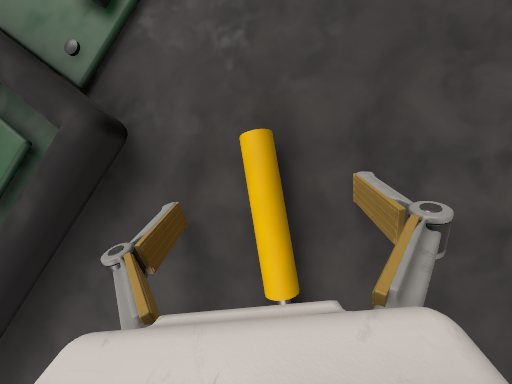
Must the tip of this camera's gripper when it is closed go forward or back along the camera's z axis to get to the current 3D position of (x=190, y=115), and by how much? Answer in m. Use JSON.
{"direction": "forward", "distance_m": 0.023}

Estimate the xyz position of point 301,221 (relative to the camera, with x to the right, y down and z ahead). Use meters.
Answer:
(0.040, 0.026, 0.176)

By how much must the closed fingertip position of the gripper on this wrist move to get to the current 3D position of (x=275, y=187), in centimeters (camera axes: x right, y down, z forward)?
(0.8, -1.1, -1.6)

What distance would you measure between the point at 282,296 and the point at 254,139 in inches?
4.71

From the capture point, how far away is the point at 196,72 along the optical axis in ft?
0.641

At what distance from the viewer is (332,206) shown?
0.566 feet

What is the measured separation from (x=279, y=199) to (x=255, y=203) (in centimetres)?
1.9

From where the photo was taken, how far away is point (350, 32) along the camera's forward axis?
174 millimetres

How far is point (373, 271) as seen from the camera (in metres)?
0.166

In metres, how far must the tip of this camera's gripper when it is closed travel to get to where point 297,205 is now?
0.030

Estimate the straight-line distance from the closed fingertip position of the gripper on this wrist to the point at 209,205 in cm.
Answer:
5.3

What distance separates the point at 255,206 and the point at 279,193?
2.1 centimetres

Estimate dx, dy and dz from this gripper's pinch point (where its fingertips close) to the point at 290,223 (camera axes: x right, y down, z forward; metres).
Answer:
(0.024, 0.020, 0.006)

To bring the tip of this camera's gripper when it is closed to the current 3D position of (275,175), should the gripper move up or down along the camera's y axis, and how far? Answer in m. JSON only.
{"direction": "up", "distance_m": 0.020}

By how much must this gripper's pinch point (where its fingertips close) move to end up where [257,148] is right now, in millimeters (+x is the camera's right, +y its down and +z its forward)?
(-5, -41, -17)

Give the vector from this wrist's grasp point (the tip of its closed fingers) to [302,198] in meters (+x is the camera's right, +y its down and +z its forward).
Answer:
(0.034, -0.002, 0.004)

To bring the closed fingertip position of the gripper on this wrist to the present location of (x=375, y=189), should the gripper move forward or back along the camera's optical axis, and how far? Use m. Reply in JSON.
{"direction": "back", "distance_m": 0.044}

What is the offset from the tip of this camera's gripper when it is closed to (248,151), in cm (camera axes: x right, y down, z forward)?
(-1.2, -3.9, -1.4)

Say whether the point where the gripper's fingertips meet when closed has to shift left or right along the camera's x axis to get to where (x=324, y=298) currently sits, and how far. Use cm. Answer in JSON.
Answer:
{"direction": "right", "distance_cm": 5.1}

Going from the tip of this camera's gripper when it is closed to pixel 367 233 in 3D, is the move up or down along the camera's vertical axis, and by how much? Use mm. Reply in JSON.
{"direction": "down", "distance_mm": 27}
